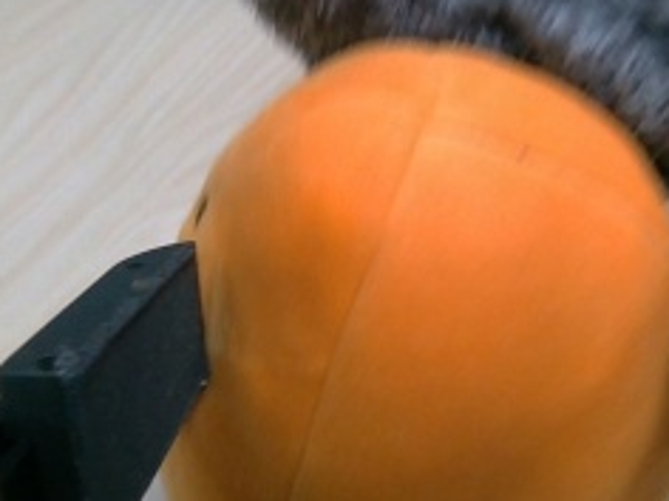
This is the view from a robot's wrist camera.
Is it the case that the spot at (162, 216) lies farther from the camera than the spot at (69, 89)?
No

How far does the camera sit from the spot at (395, 312), in centimeters? Roughly is fine.
8 cm

Guess how far the spot at (540, 244) is from the lens. I need it in centimeters. Roughly is fine.
8 cm

